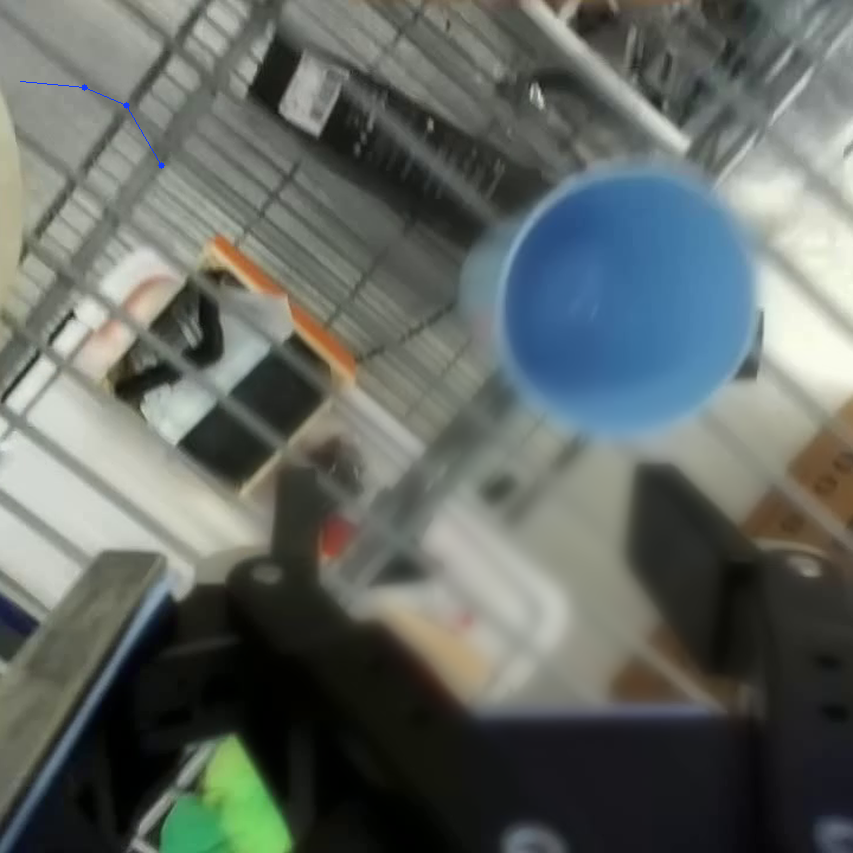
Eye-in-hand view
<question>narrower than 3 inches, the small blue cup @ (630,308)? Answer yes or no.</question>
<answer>yes</answer>
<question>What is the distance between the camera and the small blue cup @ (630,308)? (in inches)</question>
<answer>7.4</answer>
